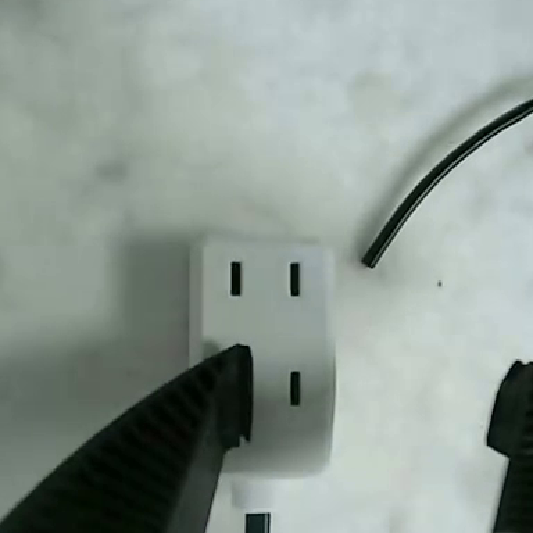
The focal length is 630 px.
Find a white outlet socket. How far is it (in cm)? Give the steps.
Position in the image: (271, 319)
Edges: (261, 240), (261, 476)
Apparent span = 476 - 240 = 236 px
True span ~ 5.1 cm
Distance = focal length * true span / apparent span = 630 * 5.1 / 236 = 13.6 cm
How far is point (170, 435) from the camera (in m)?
0.103
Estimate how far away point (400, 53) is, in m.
0.172
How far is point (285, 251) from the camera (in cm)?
14.1
